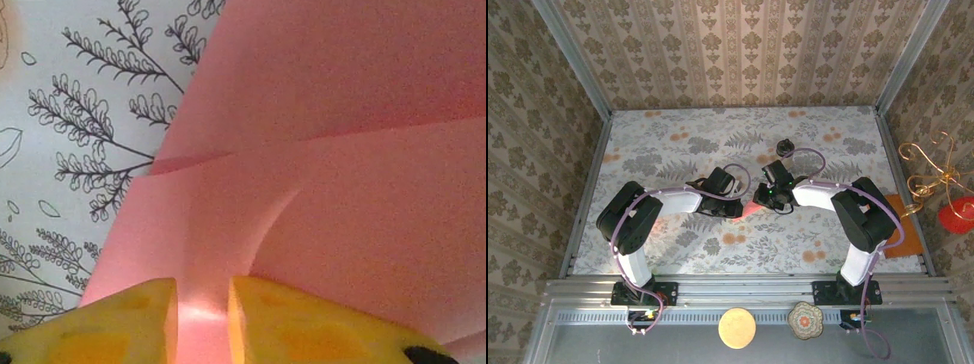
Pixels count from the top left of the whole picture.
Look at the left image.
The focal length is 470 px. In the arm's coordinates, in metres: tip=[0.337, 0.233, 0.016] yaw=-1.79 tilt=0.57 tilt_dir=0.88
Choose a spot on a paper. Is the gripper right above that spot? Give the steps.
Paper: at (389, 111)
Where the gripper would land: (206, 299)
Gap right in the picture: about 0.032 m
Gap up in the picture: about 0.040 m
Picture right, in the arm's axes = (cos(yaw), sin(yaw)) = (cos(-1.79), sin(-1.79)) = (-0.217, -0.976)
Picture up, in the arm's axes = (-sin(yaw), cos(yaw)) = (0.976, -0.217)
Move = gap right * picture right + gap up * picture up = 0.032 * (-0.217, -0.976) + 0.040 * (0.976, -0.217) = (0.032, -0.040) m
New position = tip + move = (0.337, 0.233) + (0.032, -0.040) = (0.369, 0.193) m
Length of the move = sqrt(0.032^2 + (-0.040)^2) = 0.051 m
Lined up (within 0.02 m)? 0.051 >= 0.02, so no
